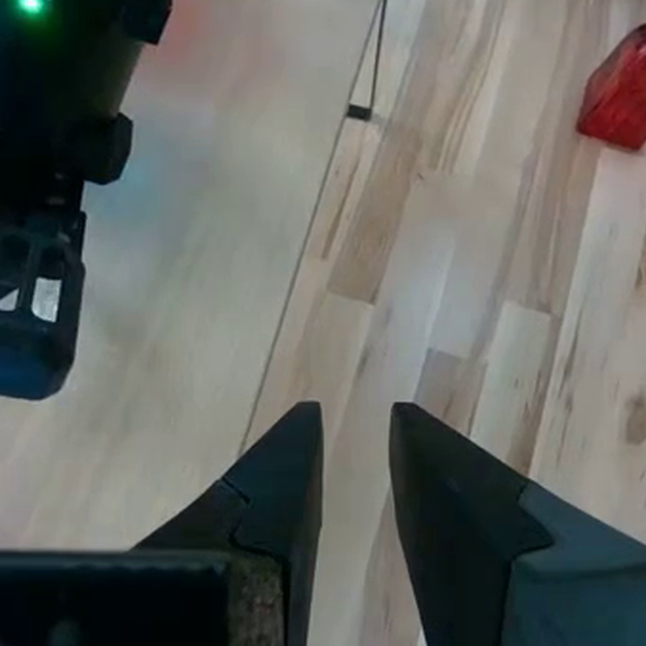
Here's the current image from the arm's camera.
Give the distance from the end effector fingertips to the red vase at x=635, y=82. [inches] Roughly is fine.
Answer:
Around 17 inches.
